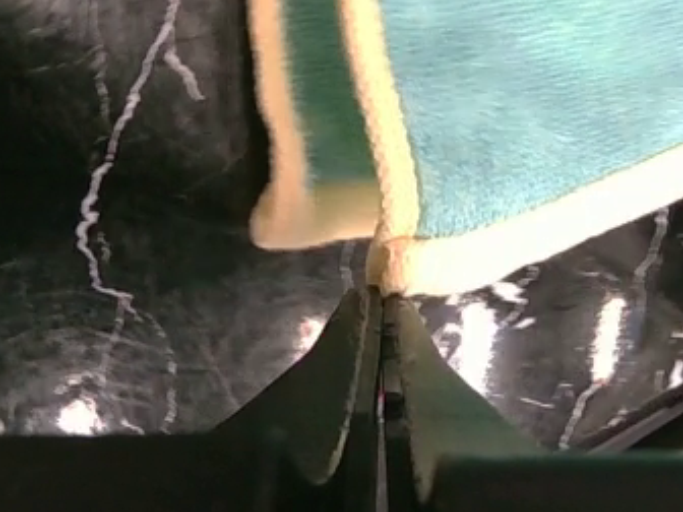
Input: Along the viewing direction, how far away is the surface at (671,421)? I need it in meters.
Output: around 0.313 metres
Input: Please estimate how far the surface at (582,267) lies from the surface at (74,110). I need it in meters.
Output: around 0.150 metres
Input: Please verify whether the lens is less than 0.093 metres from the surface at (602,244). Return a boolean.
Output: false
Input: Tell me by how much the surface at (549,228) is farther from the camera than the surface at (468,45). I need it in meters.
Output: around 0.025 metres
